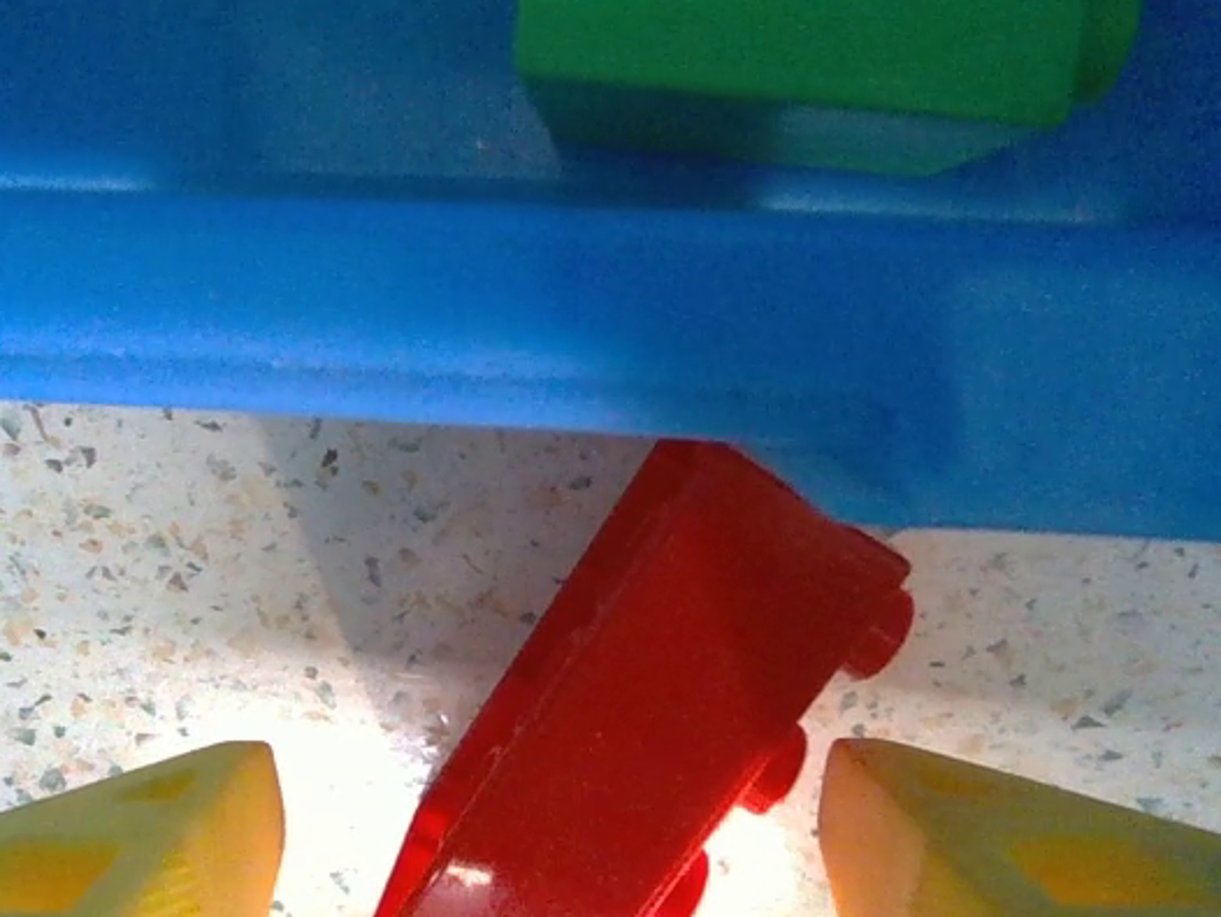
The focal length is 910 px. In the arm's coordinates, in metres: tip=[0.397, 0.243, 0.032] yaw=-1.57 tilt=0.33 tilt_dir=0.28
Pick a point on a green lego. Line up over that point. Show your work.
Green lego: pixel (813, 1)
Spot straight below the gripper: (550, 787)
Error right in the image ≈ 0.020 m
Error up in the image ≈ 0.069 m
Image right, in the arm's axes = (cos(yaw), sin(yaw)) = (cos(-1.57), sin(-1.57)) = (0.001, -1.000)
Image up, in the arm's axes = (-sin(yaw), cos(yaw)) = (1.000, 0.001)
Move = error right · image right + error up · image up = 0.020 · (0.001, -1.000) + 0.069 · (1.000, 0.001) = (0.069, -0.020) m
New position = tip + move = (0.397, 0.243) + (0.069, -0.020) = (0.466, 0.223) m
Distance to move = √(0.069² + (-0.020)²) = 0.072 m
Lined up before moving (within 0.02 m)? 0.072 ≥ 0.02, so no
